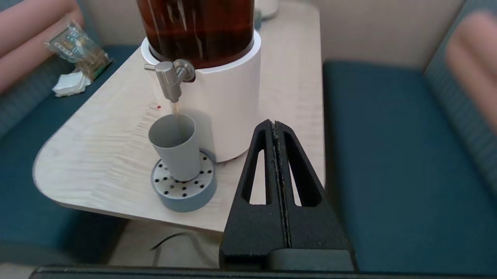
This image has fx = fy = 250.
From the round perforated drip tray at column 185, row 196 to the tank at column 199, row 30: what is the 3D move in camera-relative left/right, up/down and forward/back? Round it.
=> 5cm to the right; 26cm up; 11cm back
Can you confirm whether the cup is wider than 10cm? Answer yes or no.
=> no
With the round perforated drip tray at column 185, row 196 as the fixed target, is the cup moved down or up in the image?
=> down
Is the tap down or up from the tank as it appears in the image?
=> down
